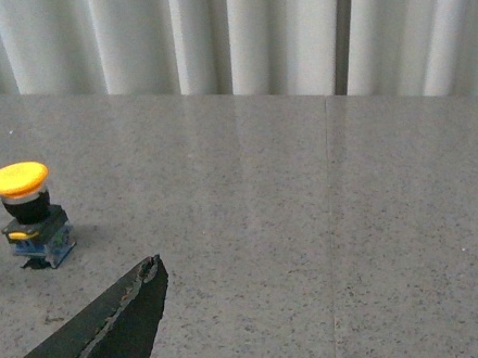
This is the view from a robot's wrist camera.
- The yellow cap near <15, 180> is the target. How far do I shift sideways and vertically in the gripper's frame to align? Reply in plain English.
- The in-plane displacement from the gripper axis to the yellow cap near <15, 180> amounts to 20.3cm to the left and 8.7cm down.
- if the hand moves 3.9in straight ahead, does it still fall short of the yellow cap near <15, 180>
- yes
